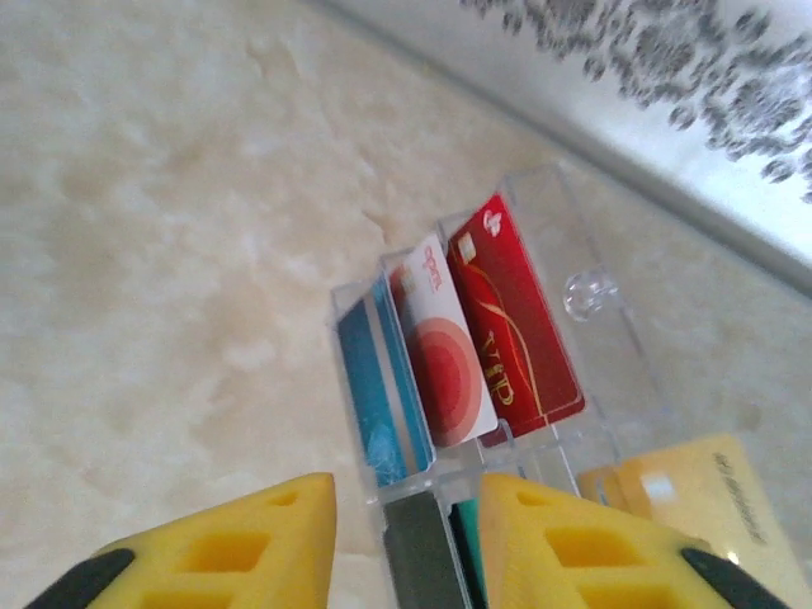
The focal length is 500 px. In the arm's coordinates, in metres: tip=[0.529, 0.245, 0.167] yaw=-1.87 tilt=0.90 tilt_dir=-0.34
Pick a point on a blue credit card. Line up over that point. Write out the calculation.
Blue credit card: pixel (399, 449)
Where the gripper would land: (392, 527)
Gap right in the image ≈ 0.002 m
Gap up in the image ≈ 0.030 m
Image right, in the arm's axes = (cos(yaw), sin(yaw)) = (cos(-1.87), sin(-1.87)) = (-0.295, -0.956)
Image up, in the arm's axes = (-sin(yaw), cos(yaw)) = (0.956, -0.295)
Move = gap right × image right + gap up × image up = 0.002 × (-0.295, -0.956) + 0.030 × (0.956, -0.295) = (0.028, -0.011) m
Target = tip + move = (0.529, 0.245) + (0.028, -0.011) = (0.557, 0.234) m
Distance to move = √(0.028² + (-0.011)²) = 0.030 m
Lined up already (within 0.02 m)? 0.030 ≥ 0.02, so no
